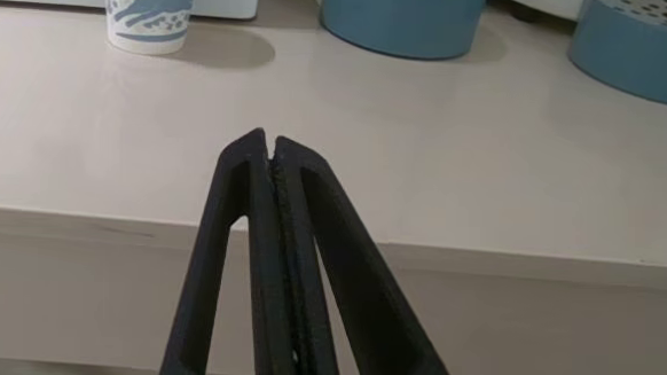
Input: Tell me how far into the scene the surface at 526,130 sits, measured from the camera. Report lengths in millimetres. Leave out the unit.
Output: 492
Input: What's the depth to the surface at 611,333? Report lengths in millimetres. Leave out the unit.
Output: 417
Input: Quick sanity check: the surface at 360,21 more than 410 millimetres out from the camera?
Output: Yes.
